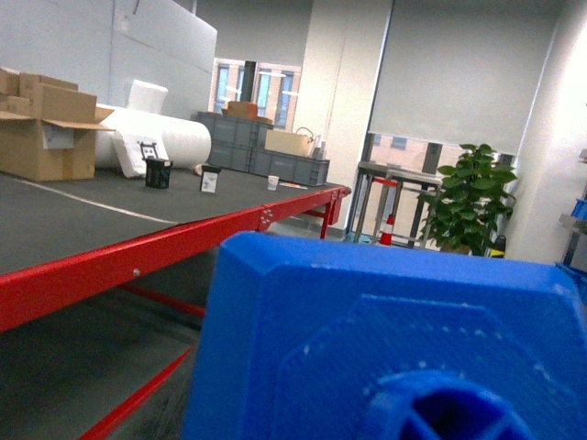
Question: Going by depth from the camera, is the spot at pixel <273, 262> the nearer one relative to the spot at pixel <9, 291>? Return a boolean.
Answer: true

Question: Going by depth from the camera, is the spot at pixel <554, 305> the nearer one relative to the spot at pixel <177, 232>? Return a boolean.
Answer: true

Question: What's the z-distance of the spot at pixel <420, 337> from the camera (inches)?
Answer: The spot at pixel <420, 337> lies at roughly 2.9 inches from the camera.

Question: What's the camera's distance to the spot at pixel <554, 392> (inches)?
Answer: The distance between the lens and the spot at pixel <554, 392> is 2.9 inches.

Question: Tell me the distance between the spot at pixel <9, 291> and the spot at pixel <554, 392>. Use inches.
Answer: The direct distance between the spot at pixel <9, 291> and the spot at pixel <554, 392> works out to 34.2 inches.

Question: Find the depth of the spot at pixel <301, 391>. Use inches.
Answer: Measured from the camera, the spot at pixel <301, 391> is 2.7 inches away.

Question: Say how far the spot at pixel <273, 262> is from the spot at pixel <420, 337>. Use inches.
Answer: The spot at pixel <273, 262> and the spot at pixel <420, 337> sit about 1.3 inches from each other.

